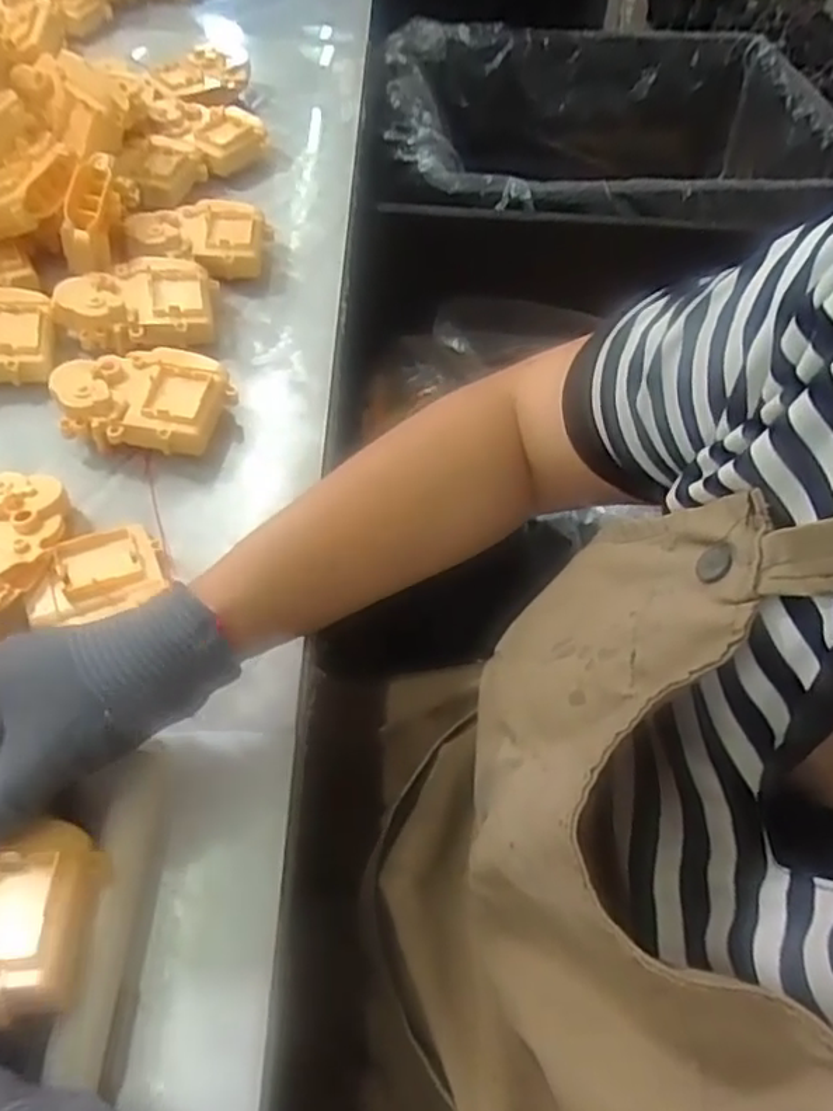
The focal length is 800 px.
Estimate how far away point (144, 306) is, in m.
0.523
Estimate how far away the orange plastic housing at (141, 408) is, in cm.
49.0
